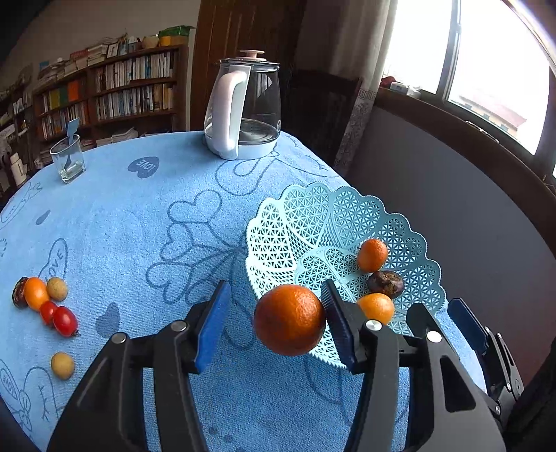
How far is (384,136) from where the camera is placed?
823 mm

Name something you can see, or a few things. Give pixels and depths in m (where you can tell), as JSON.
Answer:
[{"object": "bookcase", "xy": [114, 90]}, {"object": "glass kettle", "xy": [243, 108]}, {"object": "blue heart-printed cloth", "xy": [138, 226], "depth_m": 0.225}, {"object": "drinking glass", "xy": [67, 158]}]

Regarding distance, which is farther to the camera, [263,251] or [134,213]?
[134,213]

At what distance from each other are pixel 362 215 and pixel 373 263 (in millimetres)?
73

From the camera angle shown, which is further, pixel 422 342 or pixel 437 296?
pixel 437 296

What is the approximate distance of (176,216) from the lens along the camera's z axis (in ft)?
0.808

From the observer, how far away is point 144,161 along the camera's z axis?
329 mm

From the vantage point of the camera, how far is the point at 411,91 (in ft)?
2.104

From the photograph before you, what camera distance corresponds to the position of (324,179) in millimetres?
367

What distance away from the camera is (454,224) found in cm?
53.4

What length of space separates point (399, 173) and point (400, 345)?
0.894m

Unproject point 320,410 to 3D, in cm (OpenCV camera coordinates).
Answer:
(3.7, 14.7, 12.3)

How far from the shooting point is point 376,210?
0.842 ft

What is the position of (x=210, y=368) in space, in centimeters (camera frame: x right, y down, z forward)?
(-5.2, 11.1, 14.0)

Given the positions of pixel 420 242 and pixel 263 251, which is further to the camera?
pixel 420 242

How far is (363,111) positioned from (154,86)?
4.745 feet

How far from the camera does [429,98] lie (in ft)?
2.016

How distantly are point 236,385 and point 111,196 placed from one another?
11.83 inches
